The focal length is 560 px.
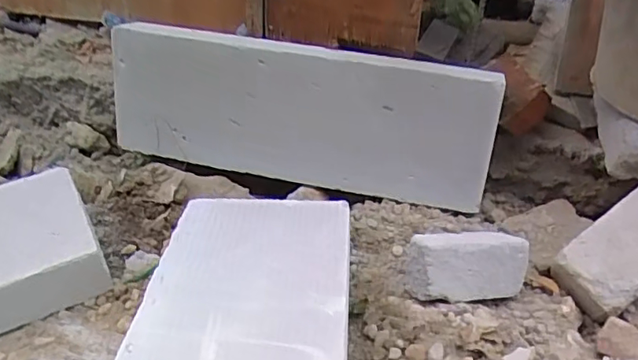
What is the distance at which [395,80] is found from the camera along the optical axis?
2.531 ft

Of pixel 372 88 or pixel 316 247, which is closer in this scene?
pixel 316 247

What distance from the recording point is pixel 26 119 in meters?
1.048

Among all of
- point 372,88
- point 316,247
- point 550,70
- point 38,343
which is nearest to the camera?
point 316,247

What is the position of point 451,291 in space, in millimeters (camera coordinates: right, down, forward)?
(156, 132, 656)

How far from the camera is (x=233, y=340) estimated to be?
49.4 centimetres

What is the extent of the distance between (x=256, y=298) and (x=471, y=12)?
0.795 metres

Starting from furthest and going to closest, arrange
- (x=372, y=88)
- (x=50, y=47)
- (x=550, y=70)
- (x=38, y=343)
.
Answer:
(x=50, y=47) → (x=550, y=70) → (x=372, y=88) → (x=38, y=343)

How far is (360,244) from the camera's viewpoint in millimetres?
757

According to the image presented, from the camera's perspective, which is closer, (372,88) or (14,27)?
(372,88)

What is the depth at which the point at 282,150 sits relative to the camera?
87.6cm

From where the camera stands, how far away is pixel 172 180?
0.856 m

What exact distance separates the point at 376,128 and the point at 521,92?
215 mm

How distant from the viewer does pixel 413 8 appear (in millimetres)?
952

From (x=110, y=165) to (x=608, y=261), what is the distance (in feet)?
2.553

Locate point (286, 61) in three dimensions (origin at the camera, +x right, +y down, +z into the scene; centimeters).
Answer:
(-4.4, -16.3, 78.3)

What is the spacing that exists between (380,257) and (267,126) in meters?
0.264

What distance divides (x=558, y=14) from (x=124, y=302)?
905 mm

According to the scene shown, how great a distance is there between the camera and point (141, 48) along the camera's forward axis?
2.743 ft

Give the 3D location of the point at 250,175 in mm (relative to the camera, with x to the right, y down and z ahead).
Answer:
(-107, -7, 881)

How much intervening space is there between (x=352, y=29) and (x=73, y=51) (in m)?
0.505

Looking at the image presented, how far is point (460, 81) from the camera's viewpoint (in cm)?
75.7

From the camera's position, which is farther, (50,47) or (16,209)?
(50,47)
